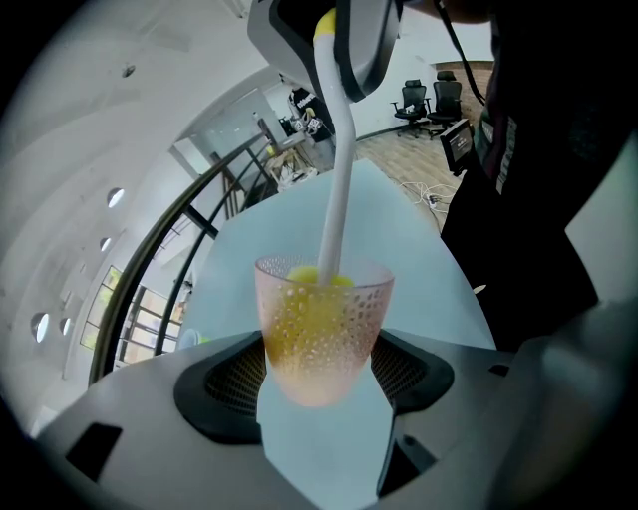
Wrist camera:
The photo places the cup seen at x=324, y=319 at a depth of 5.1cm.
From pixel x=297, y=240 to the cup seen at x=324, y=319 it is 37.8cm.
The scene depth at pixel x=193, y=310 is 42.8cm.
The z-distance from the camera to pixel x=370, y=251 is 30.5cm.
Between pixel x=272, y=157 and pixel x=387, y=131, the one that lies farther from the camera is pixel x=387, y=131.
A string stretched from pixel x=272, y=157 to pixel x=193, y=310 would measure 186.6cm.
From the lens, pixel x=366, y=124 is about 296.2cm away.
Pixel x=297, y=240 is at a depth of 41.9cm.
